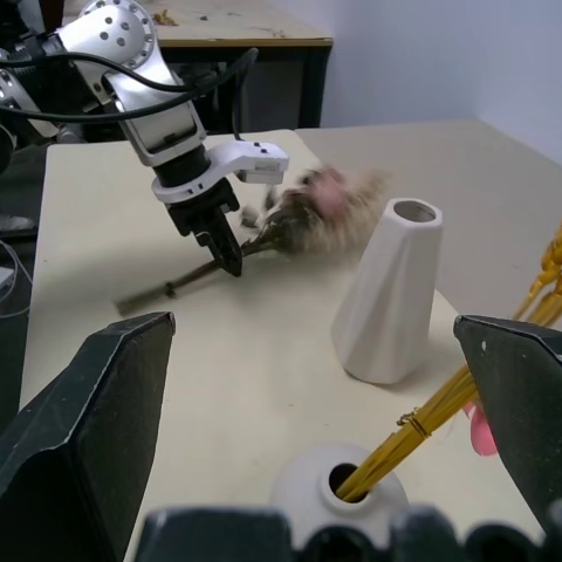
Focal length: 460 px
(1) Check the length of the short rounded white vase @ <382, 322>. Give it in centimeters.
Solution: 14.0 centimeters.
